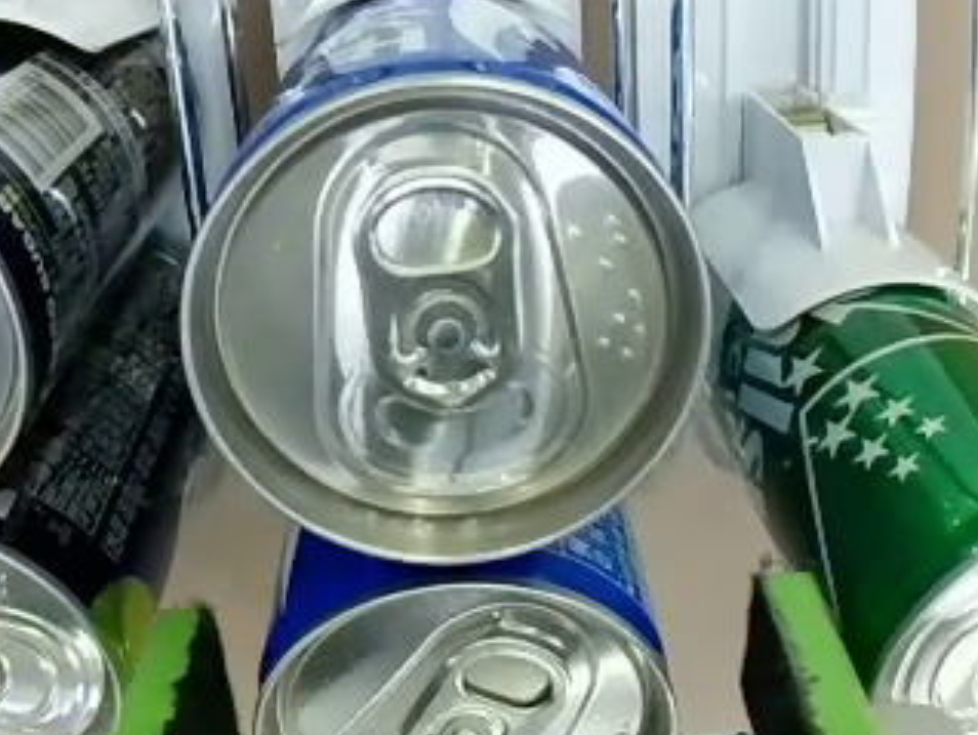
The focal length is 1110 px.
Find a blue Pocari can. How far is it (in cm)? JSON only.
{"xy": [459, 721], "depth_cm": 12.7}
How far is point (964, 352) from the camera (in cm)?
15.7
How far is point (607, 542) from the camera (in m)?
0.132
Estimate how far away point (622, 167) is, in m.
0.101
